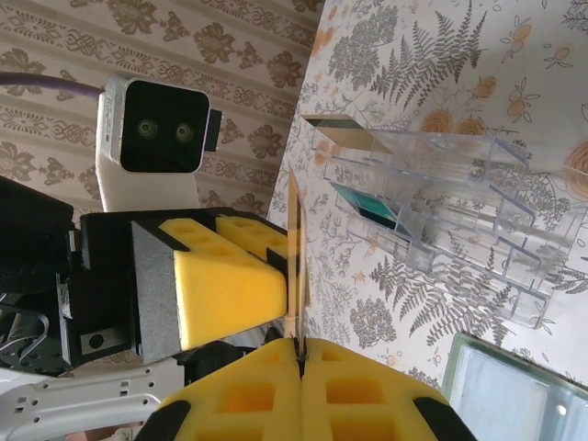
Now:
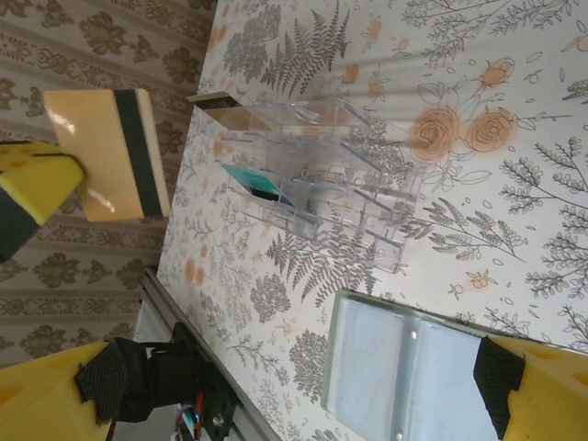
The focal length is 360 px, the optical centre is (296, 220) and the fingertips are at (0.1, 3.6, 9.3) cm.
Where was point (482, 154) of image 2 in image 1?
out of view
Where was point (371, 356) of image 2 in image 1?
[501, 421]
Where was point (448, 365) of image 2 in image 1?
out of view
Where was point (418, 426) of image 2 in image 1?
out of view
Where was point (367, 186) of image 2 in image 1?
[502, 220]
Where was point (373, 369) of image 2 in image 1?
[502, 437]
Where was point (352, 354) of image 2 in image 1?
[474, 411]
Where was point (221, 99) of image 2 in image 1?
[341, 120]
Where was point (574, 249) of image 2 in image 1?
out of view
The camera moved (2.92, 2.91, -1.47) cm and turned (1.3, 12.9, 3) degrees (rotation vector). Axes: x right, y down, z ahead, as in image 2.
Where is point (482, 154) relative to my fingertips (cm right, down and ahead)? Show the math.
Match in image 1: out of view, so can't triangulate
Estimated depth ~ 23.4 cm
Right of the camera = (x - centre x) * depth / focal length = (482 - 296) * 23.4 / 360 = 12.1 cm
Down from the camera = (y - centre y) * depth / focal length = (154 - 220) * 23.4 / 360 = -4.3 cm
Offset = (right, down, depth) - fingertips = (12.1, -4.3, 23.4) - (0.1, 3.6, 9.3) = (12.0, -7.9, 14.1) cm
Is that point where the fingertips would close? no
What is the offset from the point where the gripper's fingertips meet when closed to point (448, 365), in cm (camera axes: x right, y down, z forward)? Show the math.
Match in image 1: out of view, so can't triangulate
Estimated depth ~ 22.6 cm
Right of the camera ~ 9.7 cm
Down from the camera ~ 9.2 cm
Offset = (right, down, depth) - fingertips = (9.7, 9.2, 22.6) - (0.1, 3.6, 9.3) = (9.6, 5.6, 13.3) cm
Is that point where the fingertips would close? no
